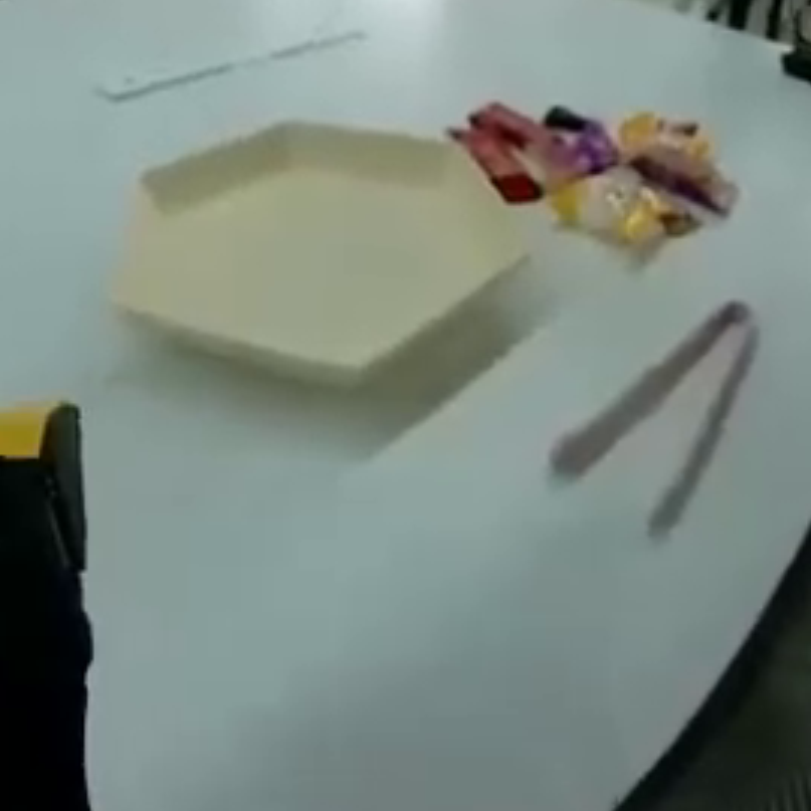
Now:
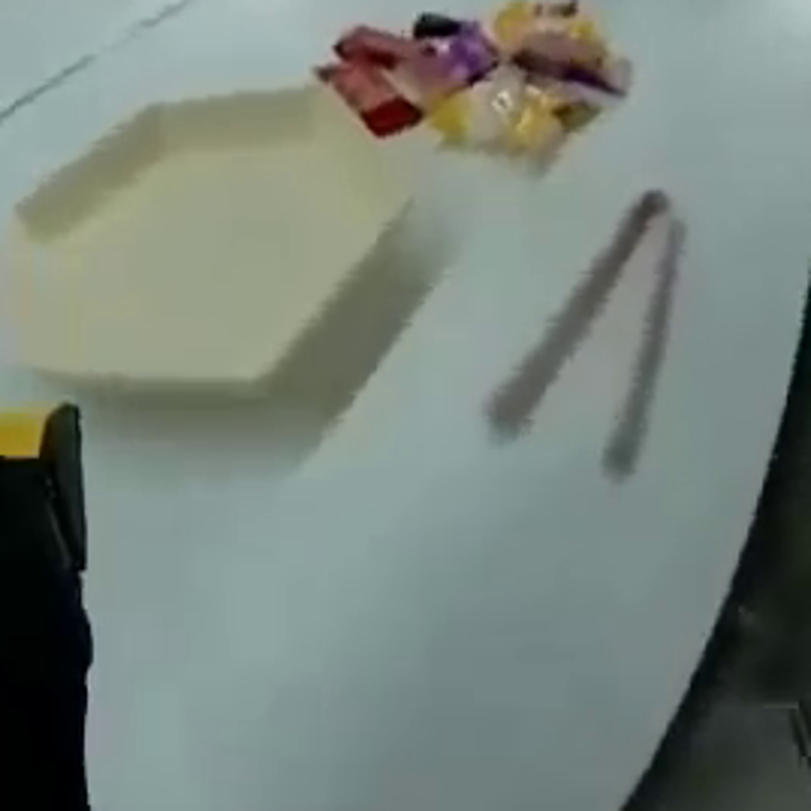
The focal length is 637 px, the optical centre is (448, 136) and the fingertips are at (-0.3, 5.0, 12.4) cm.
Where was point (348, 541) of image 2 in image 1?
[398, 537]
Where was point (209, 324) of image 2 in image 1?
[313, 319]
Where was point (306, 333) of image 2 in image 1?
[408, 342]
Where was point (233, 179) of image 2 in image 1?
[357, 204]
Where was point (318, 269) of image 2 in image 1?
[427, 294]
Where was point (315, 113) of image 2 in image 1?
[446, 166]
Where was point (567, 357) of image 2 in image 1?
[633, 426]
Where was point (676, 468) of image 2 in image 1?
[710, 543]
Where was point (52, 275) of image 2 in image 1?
[170, 241]
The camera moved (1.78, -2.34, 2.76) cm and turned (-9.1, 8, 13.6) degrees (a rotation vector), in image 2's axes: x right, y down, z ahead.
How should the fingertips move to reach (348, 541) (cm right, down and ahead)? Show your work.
In image 1: (398, 537)
Lens distortion: large, but it has little effect on this depth
With the camera's turn undone = (398, 537) rotated by (9.1, -8, -13.6) degrees = (394, 422)
Shift in y = 422 - 541 = -119 px
Pixels from centre = 422 - 136 = 286 px
Depth = (focal length * move down - pixels from centre * move ahead) / shift = (637 * (-2.34) - 286 * 2.76) / (-119) = (-1490.58 - 789.36) / (-119) = -2279.94 / (-119) = 19.2 cm
Right of the camera: about -3.6 cm
Down from the camera: about 14.4 cm
Offset = (right, down, depth) - fingertips = (-3.6, 14.4, 19.2) - (-0.3, 5.0, 12.4) = (-3.3, 9.4, 6.8) cm
Between the fingers? no
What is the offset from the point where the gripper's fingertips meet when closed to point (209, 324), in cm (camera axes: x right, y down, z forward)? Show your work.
In image 1: (313, 319)
Lens distortion: large, but it has little effect on this depth
With the camera's turn undone = (313, 319) rotated by (9.1, -8, -13.6) degrees = (260, 255)
Shift in y = 255 - 324 = -69 px
Pixels from centre = 255 - 136 = 119 px
Depth = (focal length * move down - pixels from centre * move ahead) / shift = (637 * (-2.34) - 119 * 2.76) / (-69) = (-1490.58 - 328.44) / (-69) = -1819.02 / (-69) = 26.4 cm
Right of the camera: about -10.8 cm
Down from the camera: about 8.5 cm
Offset = (right, down, depth) - fingertips = (-10.8, 8.5, 26.4) - (-0.3, 5.0, 12.4) = (-10.5, 3.5, 14.0) cm
Between the fingers? no
